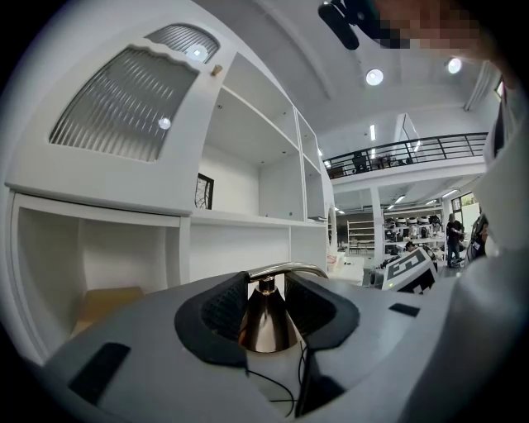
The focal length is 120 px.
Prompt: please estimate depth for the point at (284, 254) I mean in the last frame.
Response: It's roughly 756 millimetres from the lens.

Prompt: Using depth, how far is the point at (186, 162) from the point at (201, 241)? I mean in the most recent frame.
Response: Best guess: 319 millimetres.

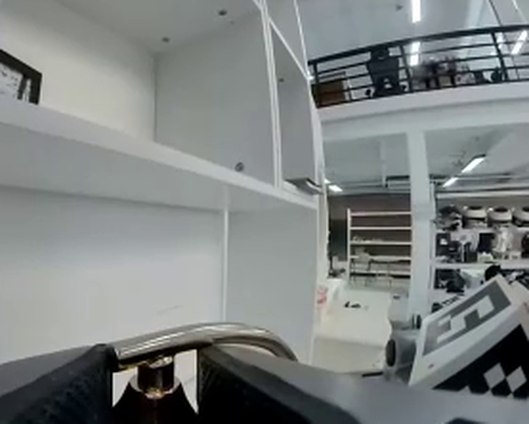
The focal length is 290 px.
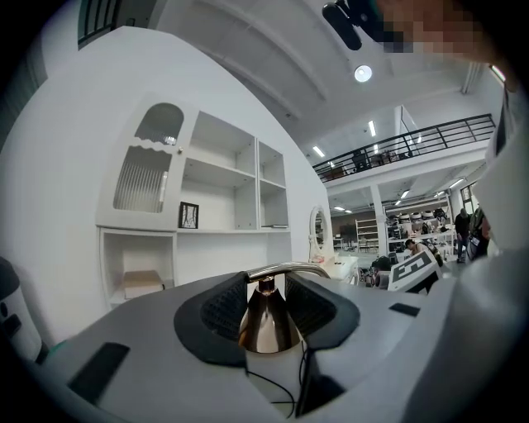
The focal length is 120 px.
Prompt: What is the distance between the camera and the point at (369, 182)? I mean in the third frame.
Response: 2944 millimetres or so.

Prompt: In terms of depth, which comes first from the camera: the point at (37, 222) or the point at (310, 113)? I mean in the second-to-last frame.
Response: The point at (37, 222) is the nearer one.

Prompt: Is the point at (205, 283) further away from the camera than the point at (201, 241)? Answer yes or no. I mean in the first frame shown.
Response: No.

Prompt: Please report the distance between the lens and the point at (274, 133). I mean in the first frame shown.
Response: 396 millimetres from the camera.

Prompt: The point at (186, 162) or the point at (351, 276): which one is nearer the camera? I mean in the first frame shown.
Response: The point at (186, 162) is closer.

